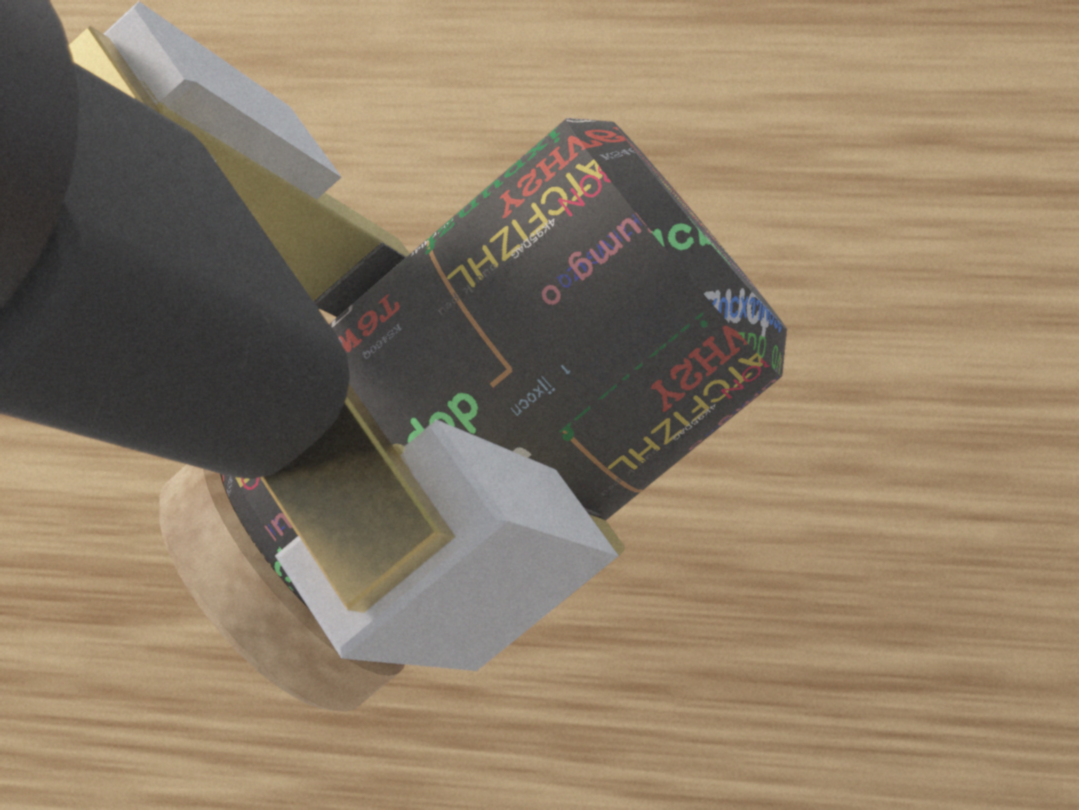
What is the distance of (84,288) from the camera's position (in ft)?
0.585

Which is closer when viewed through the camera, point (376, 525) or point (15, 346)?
point (15, 346)

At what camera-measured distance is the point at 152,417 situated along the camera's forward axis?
203 millimetres

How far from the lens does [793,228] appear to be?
2.169 feet

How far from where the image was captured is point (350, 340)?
1.040 ft

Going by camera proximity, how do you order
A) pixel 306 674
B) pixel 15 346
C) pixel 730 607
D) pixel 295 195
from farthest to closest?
pixel 730 607 > pixel 306 674 > pixel 295 195 > pixel 15 346

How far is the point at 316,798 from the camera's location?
74.5 cm

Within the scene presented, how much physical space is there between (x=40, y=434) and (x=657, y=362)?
0.485 m

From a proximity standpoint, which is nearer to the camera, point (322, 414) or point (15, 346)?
point (15, 346)

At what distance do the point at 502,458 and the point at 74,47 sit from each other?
86 millimetres

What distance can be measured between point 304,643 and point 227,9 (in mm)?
419

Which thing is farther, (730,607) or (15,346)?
(730,607)

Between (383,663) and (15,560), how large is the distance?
457mm

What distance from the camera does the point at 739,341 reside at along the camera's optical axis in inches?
11.97

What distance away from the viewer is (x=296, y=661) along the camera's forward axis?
0.318 metres

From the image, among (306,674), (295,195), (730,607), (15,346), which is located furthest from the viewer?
(730,607)

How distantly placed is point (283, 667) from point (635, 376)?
82 millimetres

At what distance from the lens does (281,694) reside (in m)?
0.738

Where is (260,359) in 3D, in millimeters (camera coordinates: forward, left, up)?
(212, 33, 5)

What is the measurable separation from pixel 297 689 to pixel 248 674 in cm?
42.8

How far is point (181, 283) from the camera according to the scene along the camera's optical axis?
196 mm

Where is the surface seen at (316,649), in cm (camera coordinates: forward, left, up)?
(31.8, 4.0, -4.3)

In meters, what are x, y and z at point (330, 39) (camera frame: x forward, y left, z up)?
(0.676, 0.079, 0.138)
